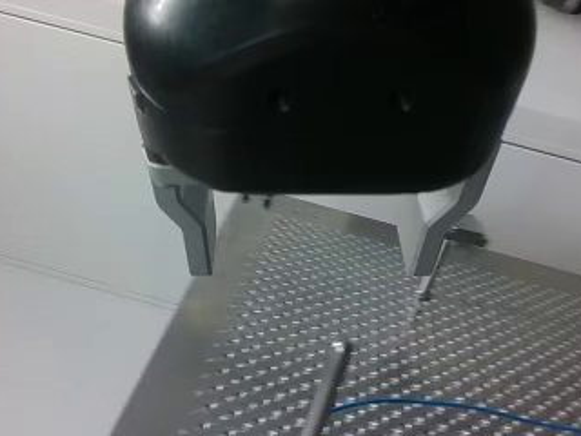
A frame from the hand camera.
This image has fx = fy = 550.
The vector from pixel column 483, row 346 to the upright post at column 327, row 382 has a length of 34.0 centimetres.
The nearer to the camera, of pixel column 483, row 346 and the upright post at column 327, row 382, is the upright post at column 327, row 382.
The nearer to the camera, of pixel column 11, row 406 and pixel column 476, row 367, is pixel column 476, row 367.
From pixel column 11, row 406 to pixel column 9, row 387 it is 5.2 centimetres.
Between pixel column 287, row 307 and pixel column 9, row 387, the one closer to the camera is pixel column 287, row 307.
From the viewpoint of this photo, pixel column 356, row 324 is 57.0 centimetres away.
